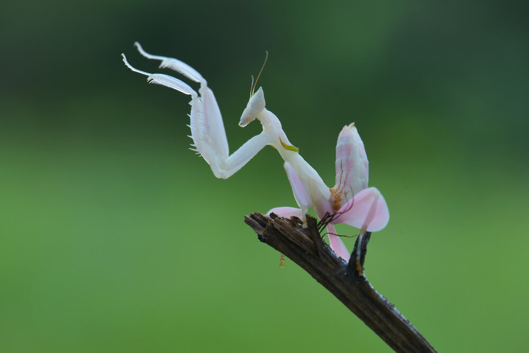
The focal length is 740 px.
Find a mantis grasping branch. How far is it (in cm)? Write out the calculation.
Location: (297, 169)
Edges: (121, 55), (386, 224)
Apparent span = √((386 − 121)² + (224 − 55)²) = 314 px
Actual span ≈ 6.2 cm
Depth = focal length × actual span ÷ apparent span = 740 × 6.2 ÷ 314 = 14.6 cm
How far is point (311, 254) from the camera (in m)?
0.133
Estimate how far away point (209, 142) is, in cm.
14.0
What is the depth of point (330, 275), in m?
0.132
